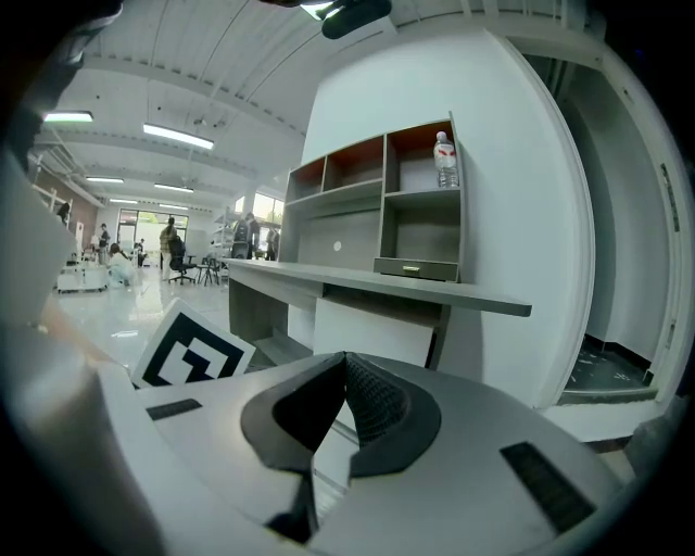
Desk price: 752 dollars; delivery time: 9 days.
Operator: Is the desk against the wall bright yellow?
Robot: No, it's grey.
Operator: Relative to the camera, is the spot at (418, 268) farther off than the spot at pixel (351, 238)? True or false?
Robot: False
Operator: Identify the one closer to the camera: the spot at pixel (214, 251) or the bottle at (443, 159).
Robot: The bottle at (443, 159)
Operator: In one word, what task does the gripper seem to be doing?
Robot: Reaching
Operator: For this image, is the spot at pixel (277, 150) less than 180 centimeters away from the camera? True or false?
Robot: False
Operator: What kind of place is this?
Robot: It is a large, bright indoor workspace with white walls and a shiny floor.
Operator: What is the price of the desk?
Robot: The desk costs 752 dollars.
